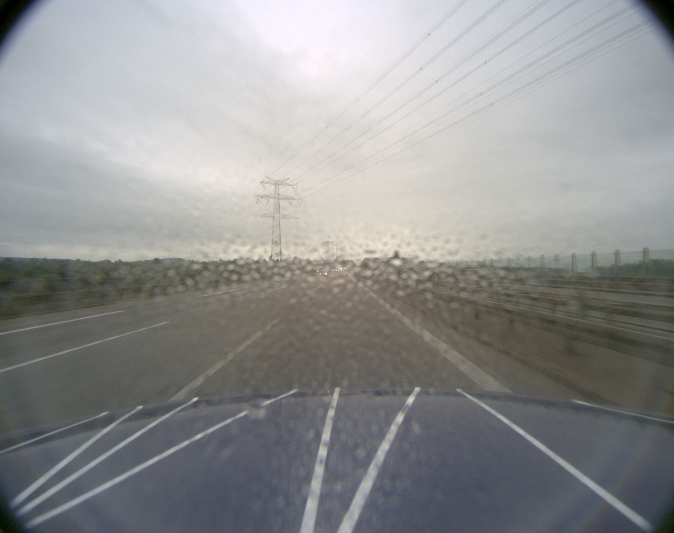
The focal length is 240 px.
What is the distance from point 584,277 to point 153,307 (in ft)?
123

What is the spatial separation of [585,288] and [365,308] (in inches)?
1071

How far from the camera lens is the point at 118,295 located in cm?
1637

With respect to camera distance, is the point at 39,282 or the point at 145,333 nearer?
the point at 145,333

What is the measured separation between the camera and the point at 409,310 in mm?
9639

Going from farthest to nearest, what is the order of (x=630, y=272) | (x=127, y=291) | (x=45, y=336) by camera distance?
1. (x=630, y=272)
2. (x=127, y=291)
3. (x=45, y=336)

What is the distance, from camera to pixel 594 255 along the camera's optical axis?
23837 mm

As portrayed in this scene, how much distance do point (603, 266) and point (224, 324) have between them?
108 ft

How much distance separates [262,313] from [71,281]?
12710 mm

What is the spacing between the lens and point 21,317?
32.9ft

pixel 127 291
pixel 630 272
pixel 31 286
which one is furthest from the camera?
pixel 630 272

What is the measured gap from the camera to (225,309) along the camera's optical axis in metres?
11.0

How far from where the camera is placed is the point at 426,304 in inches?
412

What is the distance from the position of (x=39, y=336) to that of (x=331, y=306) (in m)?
9.31

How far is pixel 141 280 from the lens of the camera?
18.3 metres

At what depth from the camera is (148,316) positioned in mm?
9704

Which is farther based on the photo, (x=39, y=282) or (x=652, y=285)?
(x=652, y=285)

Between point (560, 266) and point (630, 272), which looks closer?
point (630, 272)

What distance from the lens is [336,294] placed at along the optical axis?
16055 mm

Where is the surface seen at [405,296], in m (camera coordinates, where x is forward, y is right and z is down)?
(13.86, 3.93, 1.58)

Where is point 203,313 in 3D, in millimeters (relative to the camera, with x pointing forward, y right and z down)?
(10199, -5804, 1907)

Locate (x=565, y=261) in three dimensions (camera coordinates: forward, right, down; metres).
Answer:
(27.01, 25.88, -0.81)

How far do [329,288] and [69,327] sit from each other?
596 inches
